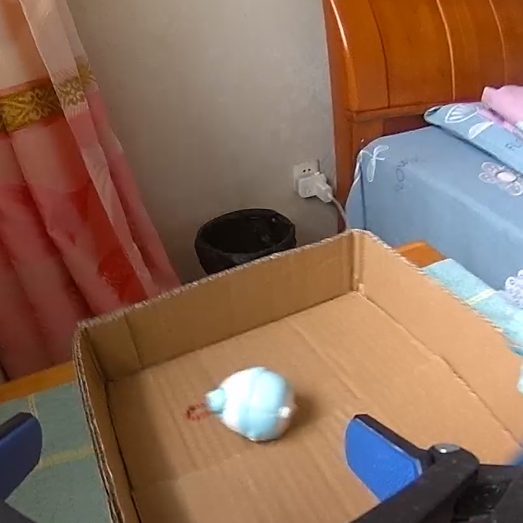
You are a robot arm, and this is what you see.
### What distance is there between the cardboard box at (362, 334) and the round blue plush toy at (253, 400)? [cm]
I'd say 14.2 cm.

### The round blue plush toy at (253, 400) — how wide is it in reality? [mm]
About 49 mm, judging by the image.

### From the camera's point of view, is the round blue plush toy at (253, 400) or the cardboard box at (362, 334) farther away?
The cardboard box is the more distant one.

